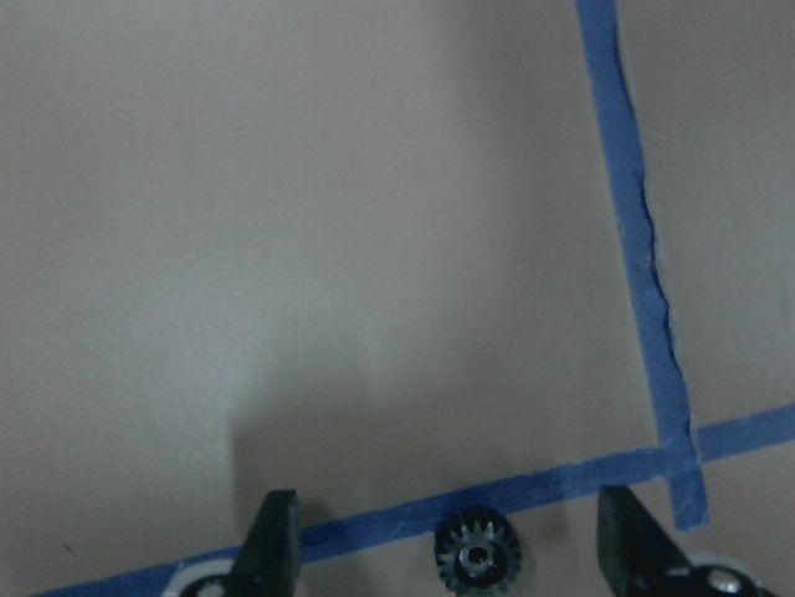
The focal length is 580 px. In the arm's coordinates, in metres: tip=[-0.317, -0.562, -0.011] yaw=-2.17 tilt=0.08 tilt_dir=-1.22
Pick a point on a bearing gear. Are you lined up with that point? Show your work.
Bearing gear: pixel (476, 546)
Spot straight below the gripper: (445, 507)
Error right in the image ≈ 0.007 m
Error up in the image ≈ -0.006 m
Image right, in the arm's axes = (cos(yaw), sin(yaw)) = (cos(-2.17), sin(-2.17)) = (-0.564, -0.826)
Image up, in the arm's axes = (-sin(yaw), cos(yaw)) = (0.826, -0.564)
Move = error right × image right + error up × image up = 0.007 × (-0.564, -0.826) + (-0.006) × (0.826, -0.564) = (-0.009, -0.002) m
New position = tip + move = (-0.317, -0.562) + (-0.009, -0.002) = (-0.326, -0.564) m
Distance to move = √((-0.009)² + (-0.002)²) = 0.009 m
Lined up (within 0.02 m)? 0.009 < 0.02, so yes
